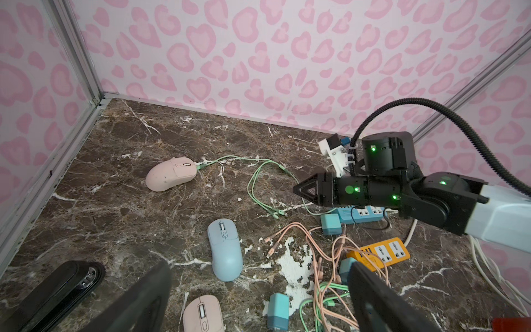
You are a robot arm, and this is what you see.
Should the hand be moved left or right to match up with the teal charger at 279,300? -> right
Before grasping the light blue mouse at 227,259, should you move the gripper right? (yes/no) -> no
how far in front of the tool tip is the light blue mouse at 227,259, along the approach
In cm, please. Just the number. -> 17.1
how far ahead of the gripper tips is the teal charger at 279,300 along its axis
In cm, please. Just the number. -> 12.6
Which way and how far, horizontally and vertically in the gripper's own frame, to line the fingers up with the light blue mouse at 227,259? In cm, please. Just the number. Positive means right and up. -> [-5.9, -21.4]
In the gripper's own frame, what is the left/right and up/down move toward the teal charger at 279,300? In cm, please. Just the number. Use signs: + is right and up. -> [3.4, -25.4]
